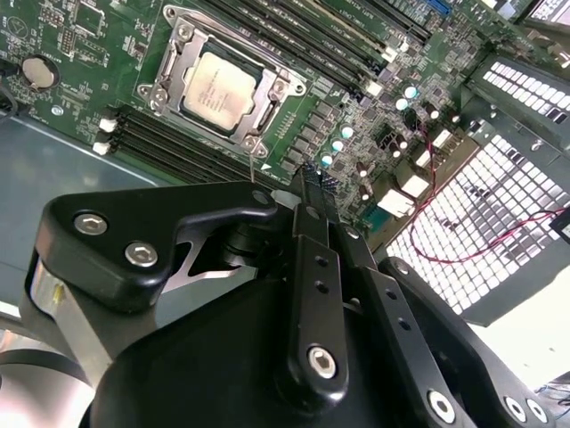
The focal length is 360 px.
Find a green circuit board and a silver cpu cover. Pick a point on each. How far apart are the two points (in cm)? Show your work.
Green circuit board: pixel (105, 46), depth ~ 23.2 cm
Silver cpu cover: pixel (205, 91), depth ~ 24.0 cm
Difference in the image plane ~ 7.1 cm
Depth difference = 24.0 - 23.2 = 0.8 cm
Straight-line distance = sqrt(difference in the image plane**2 + depth difference**2) = sqrt(7.1**2 + 0.8**2) = 7.1 cm
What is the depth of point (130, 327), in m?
0.068
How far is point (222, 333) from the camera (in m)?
0.067
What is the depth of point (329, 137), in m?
0.264
